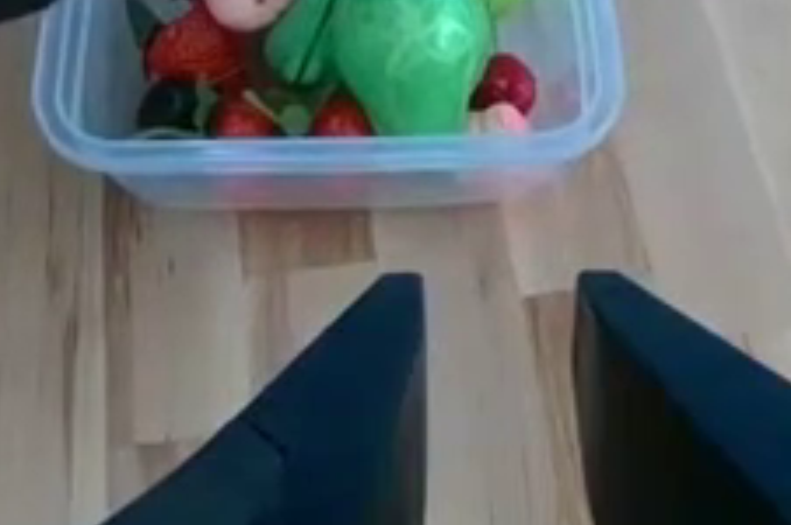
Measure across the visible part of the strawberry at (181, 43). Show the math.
Actual size ≈ 3.2 cm
Opposite edges: (145, 43), (236, 43)
Size in pixels = 236 - 145 = 91 px
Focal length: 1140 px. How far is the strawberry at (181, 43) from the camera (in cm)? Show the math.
Distance from the camera = focal length × actual size / size in pixels = 1140 × 3.2 / 91 = 40.1 cm
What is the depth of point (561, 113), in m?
0.365
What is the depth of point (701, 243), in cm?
37.5
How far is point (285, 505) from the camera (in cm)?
6.3
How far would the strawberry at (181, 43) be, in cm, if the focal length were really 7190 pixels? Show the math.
Distance from the camera = focal length × actual size / size in pixels = 7190 × 3.2 / 91 = 252.8 cm
